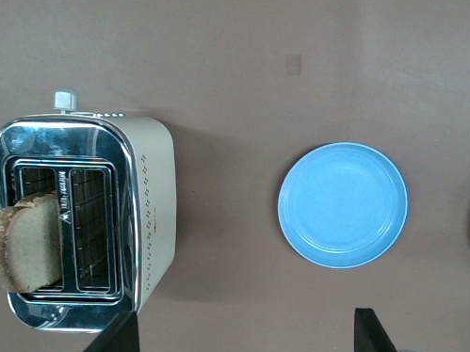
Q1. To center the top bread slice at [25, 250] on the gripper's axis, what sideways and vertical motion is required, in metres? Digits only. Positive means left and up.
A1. (0.244, -0.029)

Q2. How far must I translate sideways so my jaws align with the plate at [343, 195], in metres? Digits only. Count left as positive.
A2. -0.120

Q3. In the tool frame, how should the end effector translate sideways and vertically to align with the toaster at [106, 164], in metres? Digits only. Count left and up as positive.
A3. (0.164, 0.060)

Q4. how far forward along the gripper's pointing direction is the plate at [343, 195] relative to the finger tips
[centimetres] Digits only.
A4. 40.8

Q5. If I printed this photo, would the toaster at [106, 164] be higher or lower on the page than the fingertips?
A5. higher

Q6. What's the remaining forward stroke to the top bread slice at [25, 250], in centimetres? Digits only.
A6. 20.6

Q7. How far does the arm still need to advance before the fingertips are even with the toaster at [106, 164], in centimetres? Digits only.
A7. 22.3

